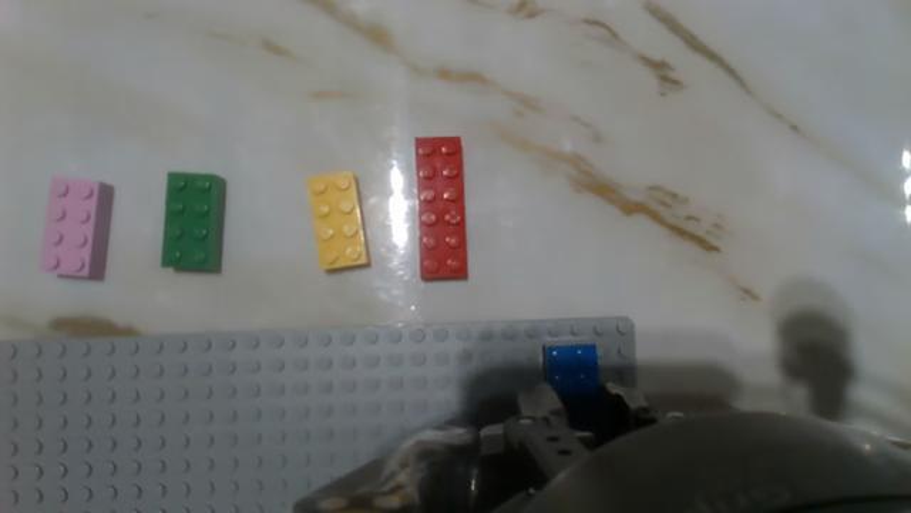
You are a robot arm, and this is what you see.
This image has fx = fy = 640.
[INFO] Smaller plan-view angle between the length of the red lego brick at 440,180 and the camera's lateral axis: 88 deg
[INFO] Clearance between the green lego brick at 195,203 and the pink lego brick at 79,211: 2 cm
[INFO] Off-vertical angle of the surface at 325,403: 89 deg
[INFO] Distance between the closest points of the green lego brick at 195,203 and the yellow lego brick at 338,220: 3 cm
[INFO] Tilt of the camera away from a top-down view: 4 deg
